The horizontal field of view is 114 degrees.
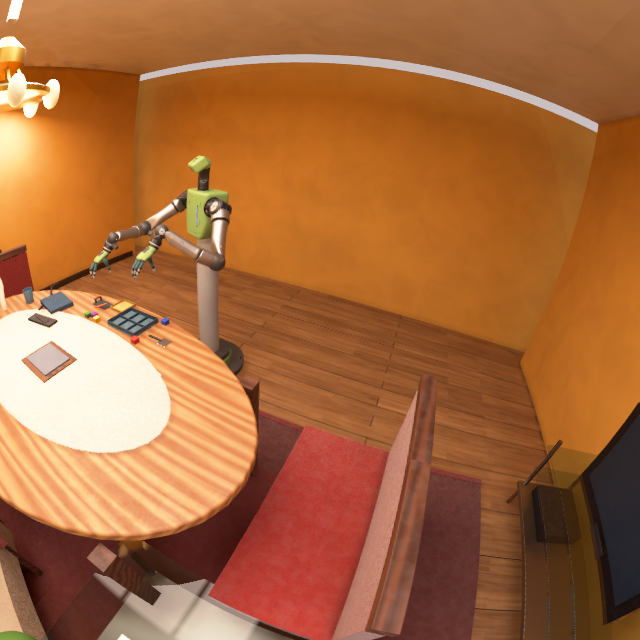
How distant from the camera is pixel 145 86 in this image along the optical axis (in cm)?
335.3

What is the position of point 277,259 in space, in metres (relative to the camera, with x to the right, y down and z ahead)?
(-0.527, -0.751, 3.912)

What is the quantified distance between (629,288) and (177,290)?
4.209m

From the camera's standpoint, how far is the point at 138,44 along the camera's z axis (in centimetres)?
188.8

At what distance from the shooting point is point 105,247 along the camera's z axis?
1.542 m

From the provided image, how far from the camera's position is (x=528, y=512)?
1300 millimetres

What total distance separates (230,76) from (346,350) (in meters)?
3.509

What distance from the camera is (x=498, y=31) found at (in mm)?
1157

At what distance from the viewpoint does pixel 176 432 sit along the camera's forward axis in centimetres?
96.5

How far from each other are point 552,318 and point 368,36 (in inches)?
118.09

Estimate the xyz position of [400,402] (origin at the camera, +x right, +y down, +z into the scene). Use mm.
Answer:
(619, 634, 2359)

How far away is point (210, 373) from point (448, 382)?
214.1 cm

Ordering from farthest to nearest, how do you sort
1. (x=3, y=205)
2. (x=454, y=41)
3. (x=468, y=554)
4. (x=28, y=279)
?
1. (x=3, y=205)
2. (x=28, y=279)
3. (x=454, y=41)
4. (x=468, y=554)

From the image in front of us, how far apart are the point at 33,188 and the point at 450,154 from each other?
451.3 centimetres

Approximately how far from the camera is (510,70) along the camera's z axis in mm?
1659

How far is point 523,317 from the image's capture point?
3.175 m

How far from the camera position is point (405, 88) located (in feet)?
8.473

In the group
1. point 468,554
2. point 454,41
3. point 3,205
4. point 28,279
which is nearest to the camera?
point 468,554

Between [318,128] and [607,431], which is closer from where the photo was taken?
[607,431]

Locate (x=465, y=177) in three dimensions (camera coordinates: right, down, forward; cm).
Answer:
(147.2, -144.2, 280.0)

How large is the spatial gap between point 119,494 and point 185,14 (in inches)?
112.90

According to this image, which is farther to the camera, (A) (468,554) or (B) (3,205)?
(B) (3,205)

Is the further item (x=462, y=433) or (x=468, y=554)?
(x=462, y=433)
